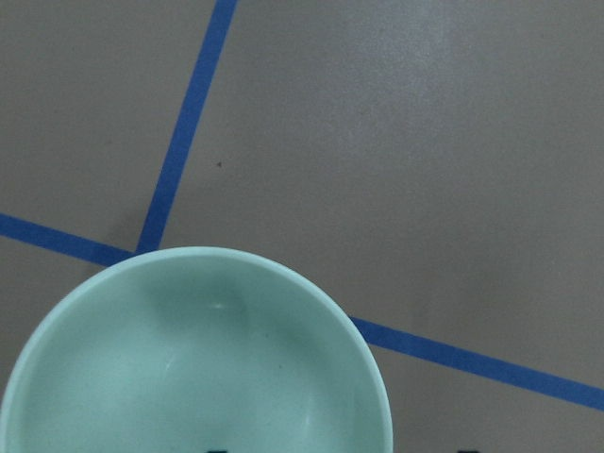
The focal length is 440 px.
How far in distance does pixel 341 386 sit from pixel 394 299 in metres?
0.054

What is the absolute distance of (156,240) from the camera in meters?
0.207

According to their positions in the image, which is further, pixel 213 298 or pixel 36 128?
pixel 36 128

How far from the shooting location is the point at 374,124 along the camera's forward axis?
212 millimetres

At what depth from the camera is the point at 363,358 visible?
157mm

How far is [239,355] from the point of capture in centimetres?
19.6

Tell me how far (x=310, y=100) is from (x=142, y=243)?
0.106 meters

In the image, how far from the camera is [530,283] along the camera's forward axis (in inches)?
8.32

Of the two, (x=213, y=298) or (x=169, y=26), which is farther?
(x=169, y=26)

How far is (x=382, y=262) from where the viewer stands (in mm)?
210

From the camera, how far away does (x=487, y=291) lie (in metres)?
0.211

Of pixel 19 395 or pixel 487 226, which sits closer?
pixel 19 395

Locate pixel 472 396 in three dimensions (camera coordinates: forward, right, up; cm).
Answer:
(20.9, 8.2, -8.3)

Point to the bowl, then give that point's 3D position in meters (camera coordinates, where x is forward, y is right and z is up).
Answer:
(190, 369), at (0.194, -0.050, -0.064)

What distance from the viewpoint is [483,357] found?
21.0 cm

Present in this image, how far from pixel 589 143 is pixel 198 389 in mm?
220

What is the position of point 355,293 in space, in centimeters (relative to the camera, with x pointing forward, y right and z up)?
(20.9, 2.5, -3.3)

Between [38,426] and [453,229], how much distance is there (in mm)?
191
